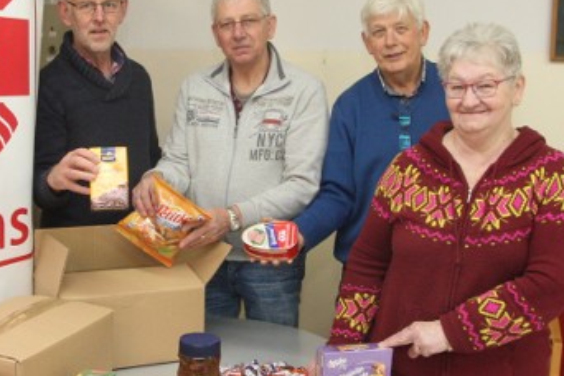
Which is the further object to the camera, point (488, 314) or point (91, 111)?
point (91, 111)

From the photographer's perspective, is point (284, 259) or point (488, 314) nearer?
point (488, 314)

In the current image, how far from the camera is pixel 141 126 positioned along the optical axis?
2308 millimetres

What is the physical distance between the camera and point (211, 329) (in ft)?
7.03

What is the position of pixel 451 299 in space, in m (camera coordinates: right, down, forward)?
(0.34, 0.23, 1.68)

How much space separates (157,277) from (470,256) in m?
0.73

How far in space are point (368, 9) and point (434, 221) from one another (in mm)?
786

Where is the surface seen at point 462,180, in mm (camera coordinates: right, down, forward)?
(365, -16, 1679)

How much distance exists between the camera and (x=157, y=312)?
184cm

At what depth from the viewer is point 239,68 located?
231 centimetres

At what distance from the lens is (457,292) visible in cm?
167

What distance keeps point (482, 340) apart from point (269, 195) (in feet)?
2.41

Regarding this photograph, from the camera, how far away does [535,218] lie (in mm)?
1643

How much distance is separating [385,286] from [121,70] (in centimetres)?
100

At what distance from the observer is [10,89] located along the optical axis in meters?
1.78

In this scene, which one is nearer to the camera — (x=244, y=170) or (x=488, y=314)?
(x=488, y=314)

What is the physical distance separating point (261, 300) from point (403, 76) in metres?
0.75

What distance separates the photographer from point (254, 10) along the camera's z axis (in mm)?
2215

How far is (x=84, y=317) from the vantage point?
63.8 inches

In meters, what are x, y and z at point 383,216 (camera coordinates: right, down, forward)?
(0.22, 0.06, 1.78)

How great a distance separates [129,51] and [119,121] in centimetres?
168
